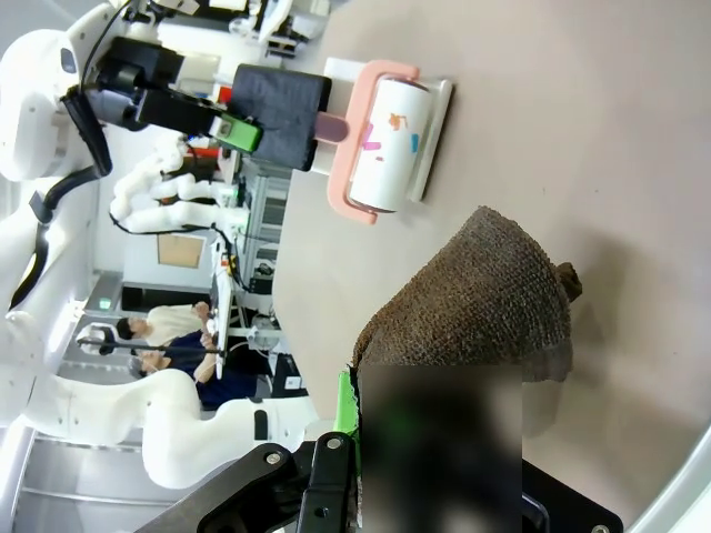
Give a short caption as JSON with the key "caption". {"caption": "Robot grippers at a table with a brown cloth and a pink-framed roller"}
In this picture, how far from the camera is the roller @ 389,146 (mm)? Roughly 306 millimeters from the viewpoint.
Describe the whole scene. A robot gripper reaches over a light tabletop where a brown cloth lies, while another black gripper is by a white roller with a pink frame. White robot arms and two people are in the lab-like room behind, which appears turned on its side. A blurred dark rectangle covers part of the view near the bottom.
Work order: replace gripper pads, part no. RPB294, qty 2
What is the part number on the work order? The part number is RPB294.
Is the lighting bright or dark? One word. Bright
